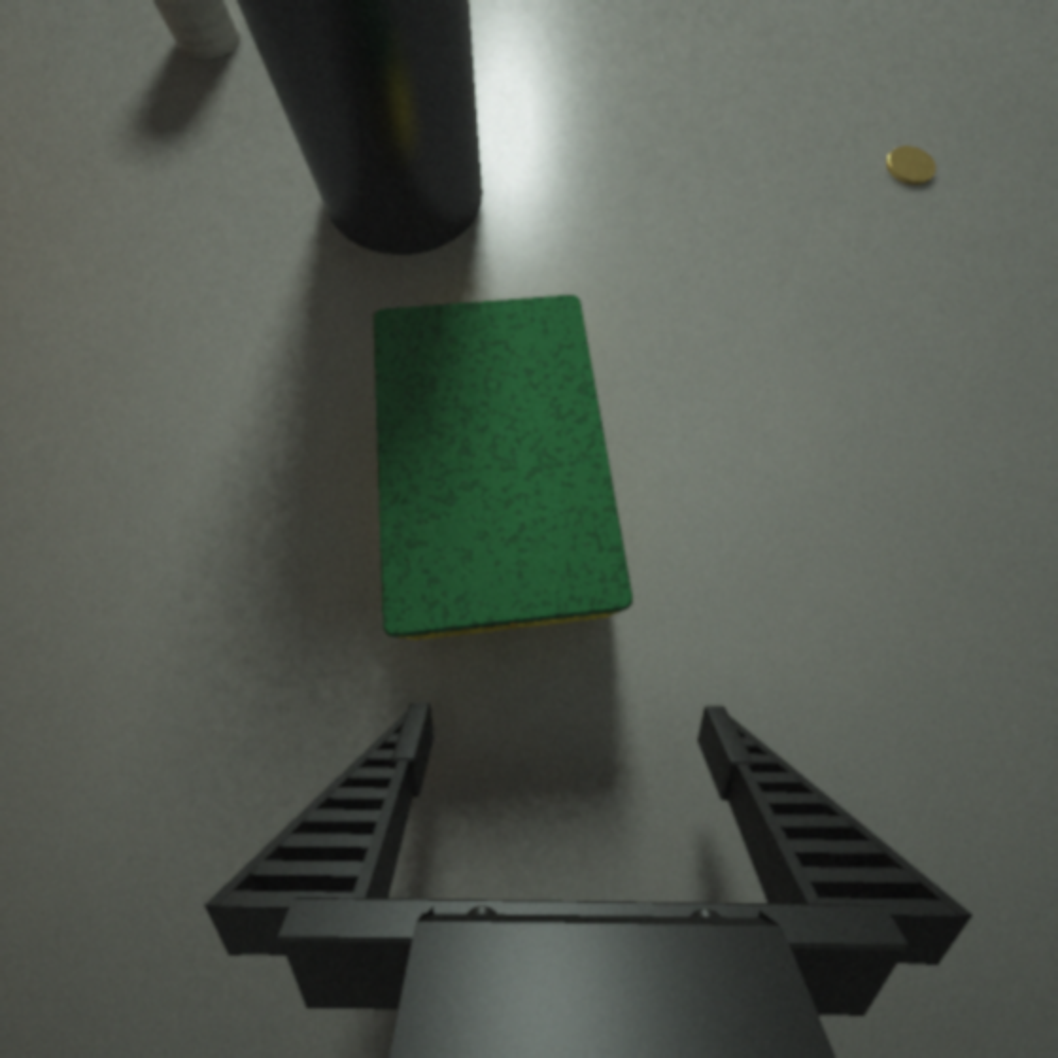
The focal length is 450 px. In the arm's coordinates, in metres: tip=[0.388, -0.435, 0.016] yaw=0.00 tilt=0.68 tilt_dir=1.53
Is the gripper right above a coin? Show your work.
Coin: pixel (911, 165)
Spot straight below the gripper: (560, 713)
Offset right in the image ≈ 0.162 m
Offset up in the image ≈ 0.231 m
Image right, in the arm's axes = (cos(yaw), sin(yaw)) = (cos(0.00), sin(0.00)) = (1.000, 0.000)
Image up, in the arm's axes = (-sin(yaw), cos(yaw)) = (0.000, 1.000)
Move = offset right × image right + offset up × image up = 0.162 × (1.000, 0.000) + 0.231 × (0.000, 1.000) = (0.162, 0.231) m
Target = tip + move = (0.388, -0.435) + (0.162, 0.231) = (0.550, -0.204) m
Distance to move = √(0.162² + 0.231²) = 0.282 m
Lined up (within 0.02 m)? 0.282 ≥ 0.02, so no
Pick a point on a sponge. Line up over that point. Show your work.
Sponge: pixel (492, 471)
Spot straight below the gripper: (560, 713)
Offset right in the image ≈ -0.021 m
Offset up in the image ≈ 0.068 m
Image right, in the arm's axes = (cos(yaw), sin(yaw)) = (cos(0.00), sin(0.00)) = (1.000, 0.000)
Image up, in the arm's axes = (-sin(yaw), cos(yaw)) = (0.000, 1.000)
Move = offset right × image right + offset up × image up = -0.021 × (1.000, 0.000) + 0.068 × (0.000, 1.000) = (-0.021, 0.068) m
Target = tip + move = (0.388, -0.435) + (-0.021, 0.068) = (0.367, -0.367) m
Distance to move = √((-0.021)² + 0.068²) = 0.071 m
Lined up to begin with (within 0.02 m)? 0.071 ≥ 0.02, so no
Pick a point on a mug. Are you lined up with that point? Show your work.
Mug: pixel (380, 112)
Spot straight below the gripper: (560, 713)
Offset right in the image ≈ -0.057 m
Offset up in the image ≈ 0.176 m
Image right, in the arm's axes = (cos(yaw), sin(yaw)) = (cos(0.00), sin(0.00)) = (1.000, 0.000)
Image up, in the arm's axes = (-sin(yaw), cos(yaw)) = (0.000, 1.000)
Move = offset right × image right + offset up × image up = -0.057 × (1.000, 0.000) + 0.176 × (0.000, 1.000) = (-0.057, 0.176) m
Target = tip + move = (0.388, -0.435) + (-0.057, 0.176) = (0.331, -0.259) m
Distance to move = √((-0.057)² + 0.176²) = 0.185 m
Lined up (within 0.02 m)? 0.185 ≥ 0.02, so no
